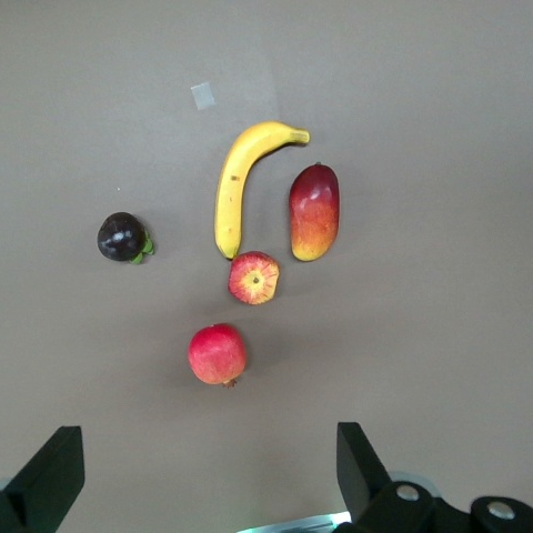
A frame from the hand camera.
1. Is the apple on the gripper's line, within 2 cm?
No.
2. Compute the distance along the gripper's forward axis from the finger tips to the pomegranate.
The forward offset of the pomegranate from the gripper's fingertips along the gripper's axis is 38.3 cm.
3. Is the pomegranate within 4 cm of the gripper's line of approach?
No.
